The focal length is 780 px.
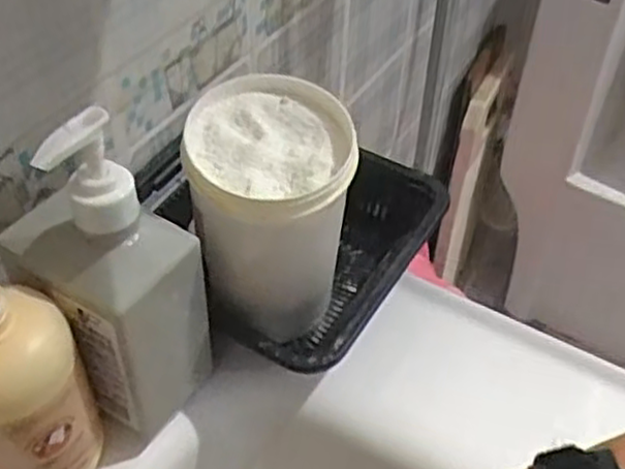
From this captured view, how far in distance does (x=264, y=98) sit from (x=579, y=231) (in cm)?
87.6

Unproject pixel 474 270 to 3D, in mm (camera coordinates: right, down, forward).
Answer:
(330, 73, 1581)

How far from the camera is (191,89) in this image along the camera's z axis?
55.5 cm

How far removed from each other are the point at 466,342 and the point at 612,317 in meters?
0.923

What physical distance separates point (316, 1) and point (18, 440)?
43.6 centimetres

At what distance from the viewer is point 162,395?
0.431 metres

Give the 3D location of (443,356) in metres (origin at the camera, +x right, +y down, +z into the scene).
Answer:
(0.085, 0.079, 0.505)

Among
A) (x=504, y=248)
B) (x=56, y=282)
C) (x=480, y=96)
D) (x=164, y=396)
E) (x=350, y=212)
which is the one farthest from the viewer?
(x=504, y=248)

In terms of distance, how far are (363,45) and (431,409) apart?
1.468 ft

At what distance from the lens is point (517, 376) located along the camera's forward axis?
19.65 inches

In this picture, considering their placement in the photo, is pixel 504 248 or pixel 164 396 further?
pixel 504 248

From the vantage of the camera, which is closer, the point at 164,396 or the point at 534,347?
the point at 164,396

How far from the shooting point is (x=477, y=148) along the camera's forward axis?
1234 mm

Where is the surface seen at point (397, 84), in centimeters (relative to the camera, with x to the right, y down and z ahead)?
(10.0, -17.8, 91.9)

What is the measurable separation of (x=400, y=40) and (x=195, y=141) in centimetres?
51.6

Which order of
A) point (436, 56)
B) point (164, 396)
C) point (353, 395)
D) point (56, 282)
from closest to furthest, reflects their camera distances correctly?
point (56, 282) → point (164, 396) → point (353, 395) → point (436, 56)

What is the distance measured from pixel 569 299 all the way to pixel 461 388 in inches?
35.74

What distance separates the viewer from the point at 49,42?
1.381ft

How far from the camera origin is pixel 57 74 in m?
0.435

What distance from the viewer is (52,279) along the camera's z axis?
38.2 centimetres

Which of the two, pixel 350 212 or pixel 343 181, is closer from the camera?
pixel 343 181

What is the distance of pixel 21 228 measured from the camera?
38.7cm

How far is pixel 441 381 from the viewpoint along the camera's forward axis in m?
0.498
